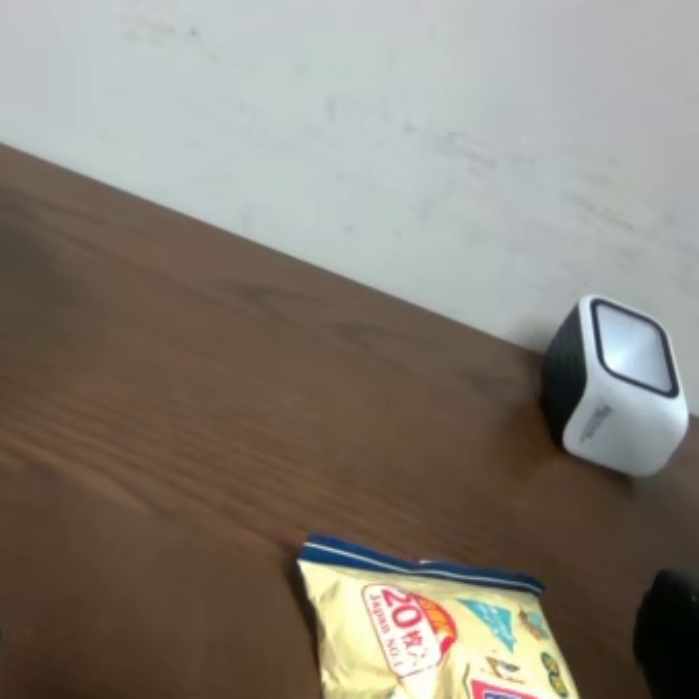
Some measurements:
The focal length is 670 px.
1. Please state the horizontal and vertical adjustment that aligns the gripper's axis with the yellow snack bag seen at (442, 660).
Shift 5.3 cm right and 14.2 cm down.
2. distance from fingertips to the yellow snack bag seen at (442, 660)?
I'd put it at 18.9 cm.
